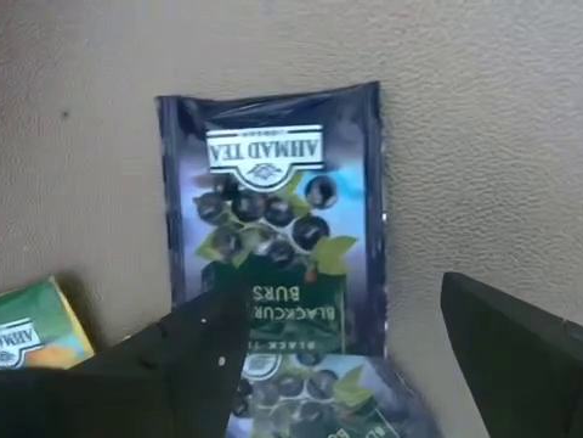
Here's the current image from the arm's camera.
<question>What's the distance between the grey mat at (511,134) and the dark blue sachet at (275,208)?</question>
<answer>Approximately 6.7cm</answer>
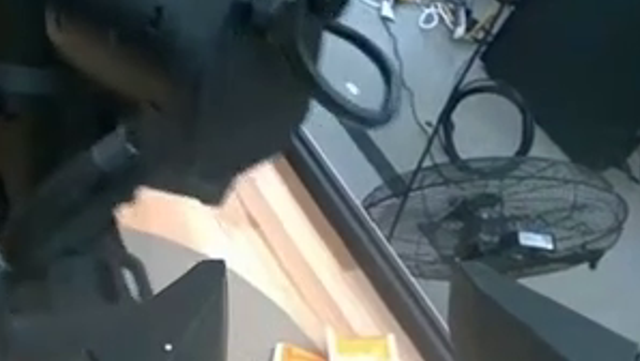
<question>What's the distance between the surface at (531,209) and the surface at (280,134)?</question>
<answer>Approximately 127.9cm</answer>
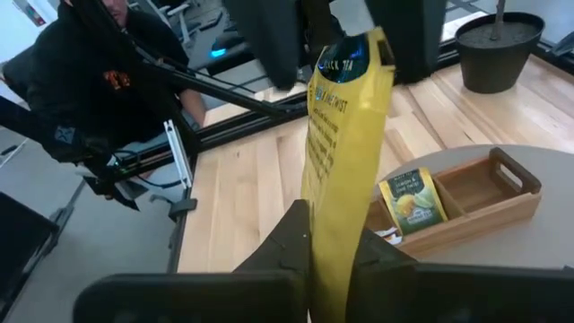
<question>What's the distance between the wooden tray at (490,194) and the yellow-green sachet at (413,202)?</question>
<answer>Approximately 10.9cm</answer>
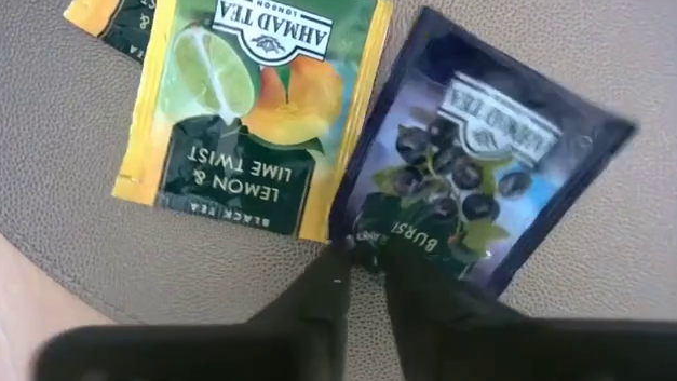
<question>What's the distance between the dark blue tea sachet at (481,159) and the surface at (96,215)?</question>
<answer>Approximately 11.5cm</answer>
